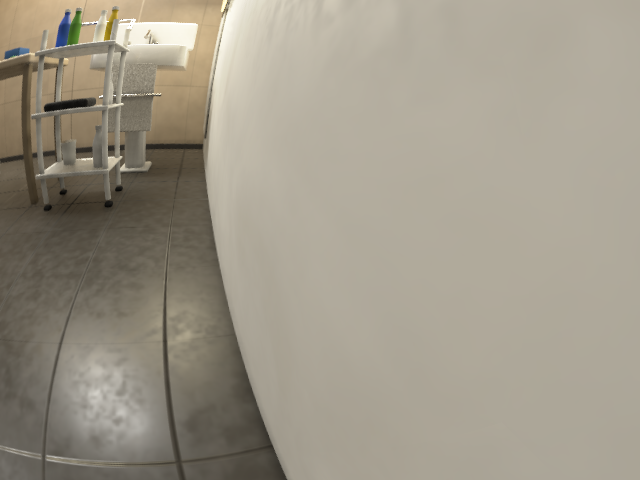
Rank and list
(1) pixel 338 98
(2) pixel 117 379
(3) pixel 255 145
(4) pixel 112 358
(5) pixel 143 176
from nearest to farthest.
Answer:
(1) pixel 338 98, (3) pixel 255 145, (2) pixel 117 379, (4) pixel 112 358, (5) pixel 143 176

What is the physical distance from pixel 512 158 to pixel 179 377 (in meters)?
0.636

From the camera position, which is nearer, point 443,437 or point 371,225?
point 443,437

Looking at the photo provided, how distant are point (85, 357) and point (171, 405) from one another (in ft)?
0.835

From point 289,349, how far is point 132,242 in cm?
89.2

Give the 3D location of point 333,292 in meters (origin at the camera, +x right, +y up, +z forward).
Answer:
(0.009, -0.035, 0.180)

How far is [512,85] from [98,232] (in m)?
1.233

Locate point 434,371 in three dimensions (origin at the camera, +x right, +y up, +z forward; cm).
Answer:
(5.0, -5.8, 10.1)

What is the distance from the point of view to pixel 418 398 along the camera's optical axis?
0.355 ft

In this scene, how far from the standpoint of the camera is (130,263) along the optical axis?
0.744 meters

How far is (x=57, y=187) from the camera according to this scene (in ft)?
3.516

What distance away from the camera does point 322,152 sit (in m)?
0.186

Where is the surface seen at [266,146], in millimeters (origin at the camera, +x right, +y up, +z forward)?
(-66, 115, 314)

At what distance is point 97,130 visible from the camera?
2.826ft

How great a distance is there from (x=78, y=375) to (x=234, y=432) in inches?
14.94

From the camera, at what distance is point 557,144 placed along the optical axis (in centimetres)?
5.4

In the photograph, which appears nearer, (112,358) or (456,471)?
(456,471)

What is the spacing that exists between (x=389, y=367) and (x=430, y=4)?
7.23 inches

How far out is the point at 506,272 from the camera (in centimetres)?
7.4

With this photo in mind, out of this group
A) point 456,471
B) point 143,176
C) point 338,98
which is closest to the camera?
point 456,471

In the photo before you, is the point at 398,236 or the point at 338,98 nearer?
the point at 398,236

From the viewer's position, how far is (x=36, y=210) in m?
0.820

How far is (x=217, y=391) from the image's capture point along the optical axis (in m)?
0.476
